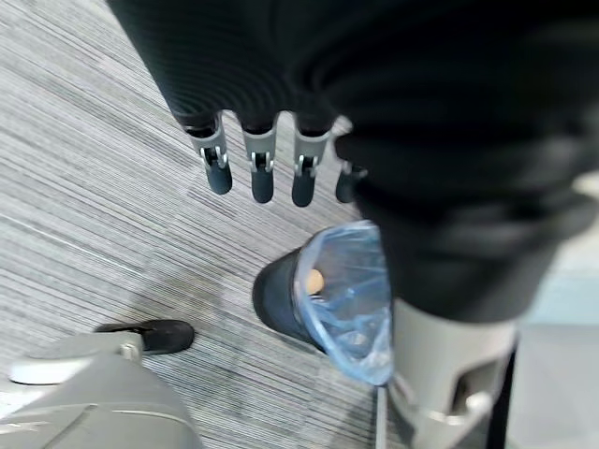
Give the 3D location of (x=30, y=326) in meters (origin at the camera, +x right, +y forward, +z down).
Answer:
(-0.445, 0.472, 0.139)

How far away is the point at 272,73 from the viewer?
6.8cm

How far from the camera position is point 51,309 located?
0.49m

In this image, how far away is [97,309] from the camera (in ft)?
1.68

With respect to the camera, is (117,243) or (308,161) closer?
(308,161)

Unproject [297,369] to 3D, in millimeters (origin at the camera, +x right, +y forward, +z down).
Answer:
(-18, 635, 280)

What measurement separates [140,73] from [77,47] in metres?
0.11

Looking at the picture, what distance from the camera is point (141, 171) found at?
1.857 ft

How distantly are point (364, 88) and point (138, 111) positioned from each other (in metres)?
0.67

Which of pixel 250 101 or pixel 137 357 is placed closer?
pixel 250 101

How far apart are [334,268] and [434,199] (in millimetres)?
584

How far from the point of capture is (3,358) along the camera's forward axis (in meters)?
0.45

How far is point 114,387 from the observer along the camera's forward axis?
20.6 centimetres

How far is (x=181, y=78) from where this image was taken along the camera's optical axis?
7.5 centimetres

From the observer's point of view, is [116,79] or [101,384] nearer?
[101,384]

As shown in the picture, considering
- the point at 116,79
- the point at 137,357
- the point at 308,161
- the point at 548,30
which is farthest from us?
the point at 116,79

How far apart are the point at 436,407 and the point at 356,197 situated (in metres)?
0.05

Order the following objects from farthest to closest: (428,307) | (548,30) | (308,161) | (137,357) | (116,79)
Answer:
(116,79)
(137,357)
(308,161)
(428,307)
(548,30)

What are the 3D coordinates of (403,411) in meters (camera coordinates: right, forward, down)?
(0.025, 0.075, 0.044)

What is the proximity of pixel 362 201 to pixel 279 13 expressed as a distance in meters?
0.04

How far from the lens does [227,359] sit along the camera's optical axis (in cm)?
58.1

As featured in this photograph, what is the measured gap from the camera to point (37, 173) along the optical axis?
0.50 meters

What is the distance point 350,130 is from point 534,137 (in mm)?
34
